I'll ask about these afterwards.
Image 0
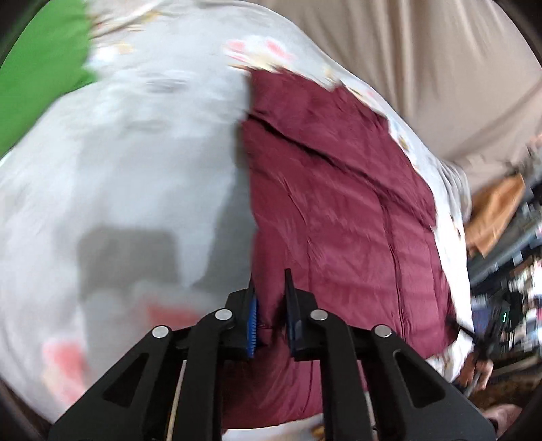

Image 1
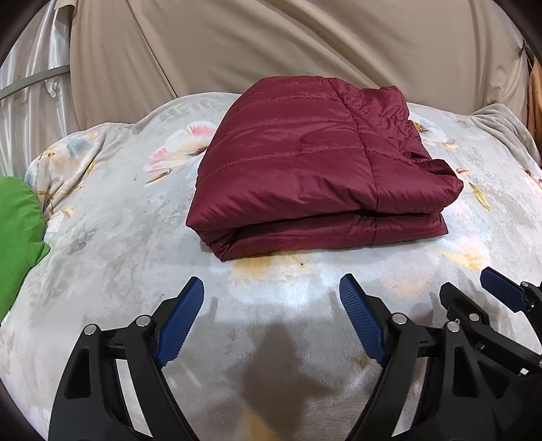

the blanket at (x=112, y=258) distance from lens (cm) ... 19.2
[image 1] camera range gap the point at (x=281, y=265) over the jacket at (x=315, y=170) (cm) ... 2.8
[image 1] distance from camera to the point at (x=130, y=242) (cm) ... 21.1
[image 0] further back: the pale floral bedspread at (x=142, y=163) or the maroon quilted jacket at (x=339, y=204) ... maroon quilted jacket
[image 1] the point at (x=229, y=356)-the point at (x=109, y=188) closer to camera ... point at (x=229, y=356)
